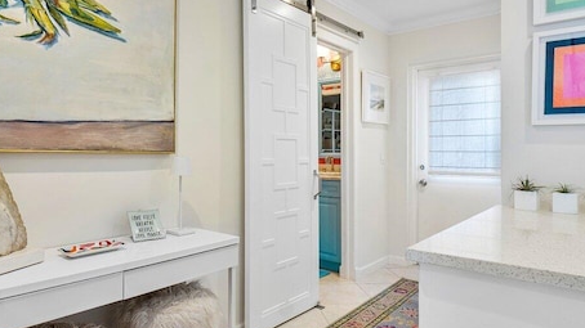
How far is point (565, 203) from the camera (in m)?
1.646
